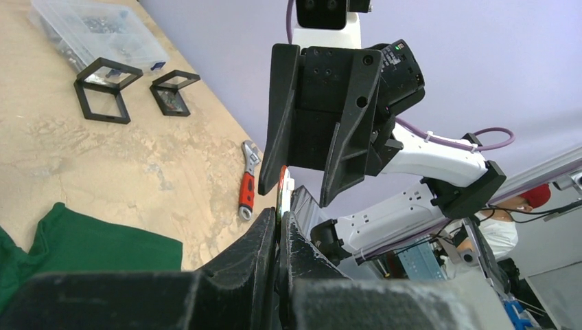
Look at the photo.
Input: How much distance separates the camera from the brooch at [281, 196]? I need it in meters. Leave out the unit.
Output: 0.145
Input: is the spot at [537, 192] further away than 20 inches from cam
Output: yes
